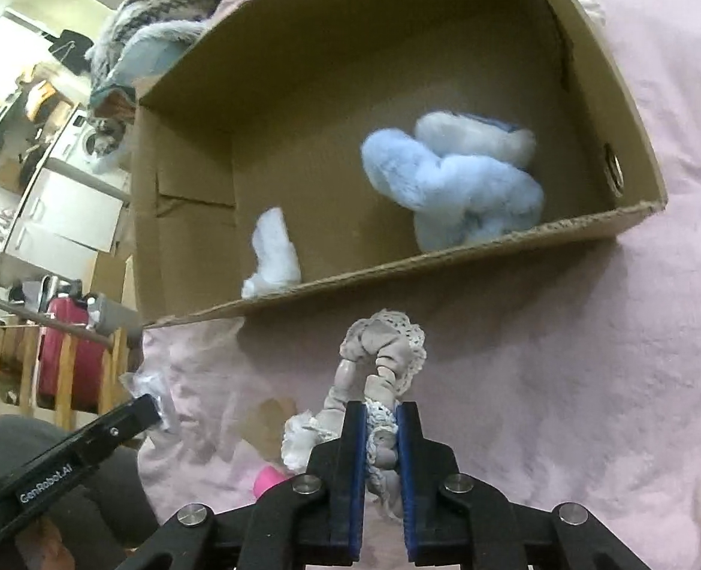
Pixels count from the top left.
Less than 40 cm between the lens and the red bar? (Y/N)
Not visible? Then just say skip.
skip
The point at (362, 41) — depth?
22.7 cm from the camera.
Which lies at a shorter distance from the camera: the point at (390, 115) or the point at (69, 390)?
the point at (390, 115)
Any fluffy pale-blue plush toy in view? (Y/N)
Y.
